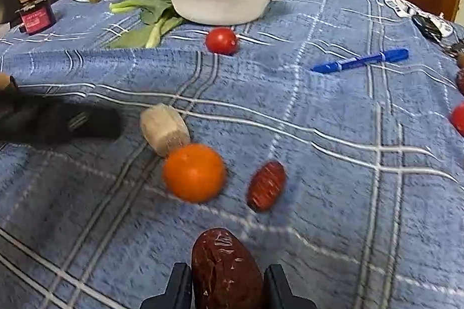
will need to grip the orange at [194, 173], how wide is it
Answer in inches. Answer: 1.3 inches
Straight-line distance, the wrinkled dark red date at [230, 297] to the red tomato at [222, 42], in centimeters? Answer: 23.8 centimeters
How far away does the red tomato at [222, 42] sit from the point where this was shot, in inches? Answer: 10.3 inches
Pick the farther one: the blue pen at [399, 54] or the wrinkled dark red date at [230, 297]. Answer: the blue pen
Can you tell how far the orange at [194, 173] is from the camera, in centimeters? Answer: 15.8 centimeters
